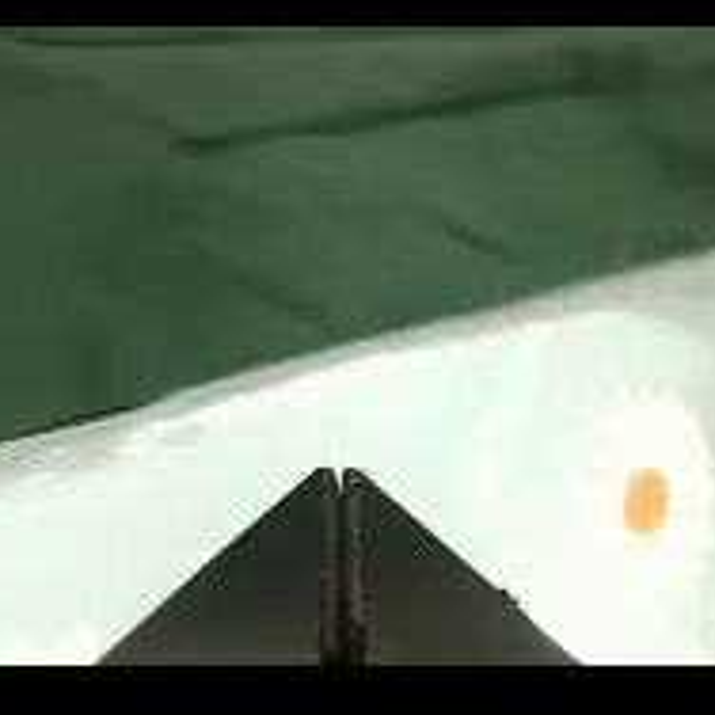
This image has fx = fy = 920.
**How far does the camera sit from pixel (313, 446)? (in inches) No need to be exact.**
Around 14in.

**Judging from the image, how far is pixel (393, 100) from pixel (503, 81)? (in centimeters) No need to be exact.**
Around 7cm.

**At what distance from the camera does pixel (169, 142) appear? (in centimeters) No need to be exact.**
Around 33cm.

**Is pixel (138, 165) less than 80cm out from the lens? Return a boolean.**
True

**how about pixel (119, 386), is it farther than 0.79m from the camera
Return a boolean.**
False

